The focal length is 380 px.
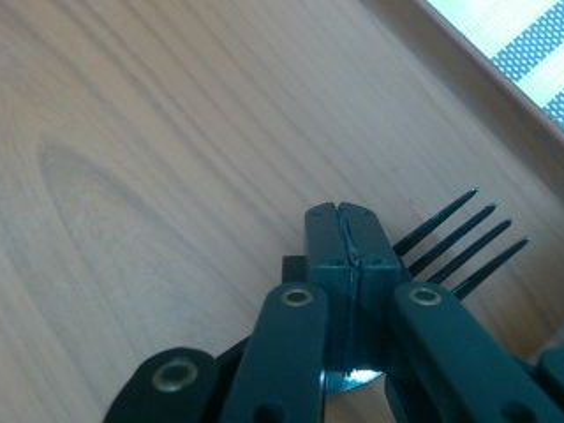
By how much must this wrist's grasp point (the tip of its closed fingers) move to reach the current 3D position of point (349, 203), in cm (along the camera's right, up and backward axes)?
(0.6, 0.9, -0.4)

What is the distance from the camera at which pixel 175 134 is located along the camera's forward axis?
0.126m

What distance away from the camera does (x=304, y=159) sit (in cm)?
12.1

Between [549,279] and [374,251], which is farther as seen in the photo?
[549,279]

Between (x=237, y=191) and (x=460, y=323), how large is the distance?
0.256 ft

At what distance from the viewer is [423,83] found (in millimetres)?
122

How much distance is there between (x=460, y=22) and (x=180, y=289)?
127 mm

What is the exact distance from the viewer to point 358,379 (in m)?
0.086

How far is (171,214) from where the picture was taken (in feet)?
0.397

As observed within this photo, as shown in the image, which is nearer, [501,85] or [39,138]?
[501,85]

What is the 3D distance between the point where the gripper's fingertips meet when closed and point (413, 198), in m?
0.028

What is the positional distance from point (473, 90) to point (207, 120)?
8.5 cm

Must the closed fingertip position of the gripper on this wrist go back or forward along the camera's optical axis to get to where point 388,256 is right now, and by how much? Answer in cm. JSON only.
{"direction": "back", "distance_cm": 3.4}

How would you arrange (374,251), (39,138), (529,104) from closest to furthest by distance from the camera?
1. (374,251)
2. (529,104)
3. (39,138)

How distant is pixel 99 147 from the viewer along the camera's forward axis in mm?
127

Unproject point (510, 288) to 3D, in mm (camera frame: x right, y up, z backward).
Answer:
(67, -23, -109)

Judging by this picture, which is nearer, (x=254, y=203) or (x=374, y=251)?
(x=374, y=251)

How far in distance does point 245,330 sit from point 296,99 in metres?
0.074

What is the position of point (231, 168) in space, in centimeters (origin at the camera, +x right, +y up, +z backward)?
(-1.6, 1.4, -12.2)

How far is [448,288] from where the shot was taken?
110mm

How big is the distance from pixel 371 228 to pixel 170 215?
0.065m

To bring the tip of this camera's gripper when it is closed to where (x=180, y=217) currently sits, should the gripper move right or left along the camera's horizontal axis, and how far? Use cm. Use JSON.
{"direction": "left", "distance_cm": 4.6}

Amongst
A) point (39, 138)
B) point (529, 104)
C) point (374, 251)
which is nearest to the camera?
point (374, 251)

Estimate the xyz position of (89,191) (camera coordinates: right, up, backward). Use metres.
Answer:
(-0.061, 0.006, -0.125)

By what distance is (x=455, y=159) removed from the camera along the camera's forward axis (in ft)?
0.383

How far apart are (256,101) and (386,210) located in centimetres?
5.5

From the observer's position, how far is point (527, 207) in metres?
0.112
